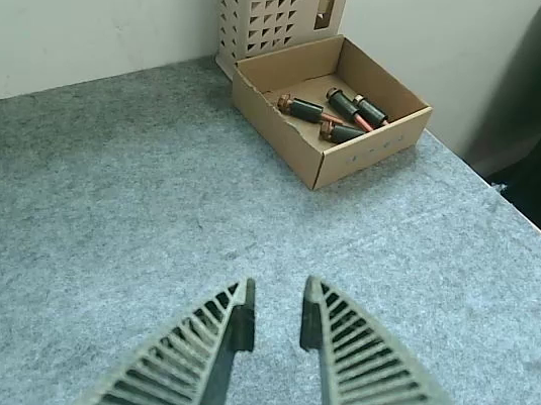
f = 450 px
Along the viewing direction, how far away is the surface at column 466, row 204, in inches? A rough figure will do.
17 inches
What distance separates the surface at column 394, row 311 from the camera, in inches? A rough figure will do.
14 inches
Range to the surface at column 73, row 5, in inches? A rough figure will do.
17 inches
